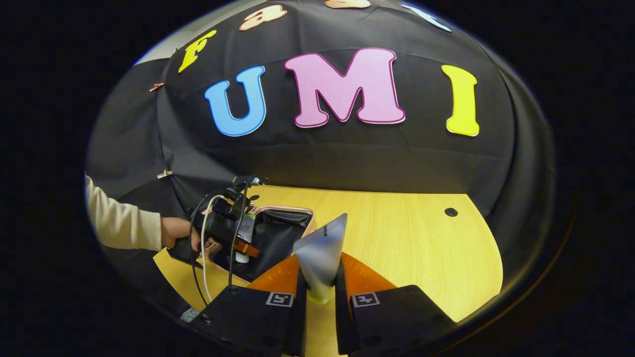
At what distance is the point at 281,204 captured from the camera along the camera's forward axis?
2.178 ft

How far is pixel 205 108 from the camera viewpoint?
1.708 ft

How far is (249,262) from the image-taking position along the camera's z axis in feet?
1.204

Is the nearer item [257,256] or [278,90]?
[257,256]

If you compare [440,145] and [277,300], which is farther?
[440,145]

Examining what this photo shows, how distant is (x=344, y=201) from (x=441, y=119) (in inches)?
19.83

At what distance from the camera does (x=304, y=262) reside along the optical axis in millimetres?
86

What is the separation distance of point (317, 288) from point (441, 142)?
0.576 m

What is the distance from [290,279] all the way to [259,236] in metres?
0.440

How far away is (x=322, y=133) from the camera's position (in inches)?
20.23

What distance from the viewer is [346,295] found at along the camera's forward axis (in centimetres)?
6.9

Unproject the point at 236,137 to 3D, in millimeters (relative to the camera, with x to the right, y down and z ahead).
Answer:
(-356, -229, 606)

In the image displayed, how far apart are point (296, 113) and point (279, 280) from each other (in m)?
0.531

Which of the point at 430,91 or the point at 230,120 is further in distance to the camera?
the point at 230,120

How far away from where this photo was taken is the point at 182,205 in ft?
2.433

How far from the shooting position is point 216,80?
42.8cm

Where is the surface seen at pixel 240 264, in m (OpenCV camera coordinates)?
(-0.222, 0.261, 0.360)

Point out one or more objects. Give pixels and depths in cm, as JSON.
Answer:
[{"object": "silver tube", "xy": [322, 258], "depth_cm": 9.0}]
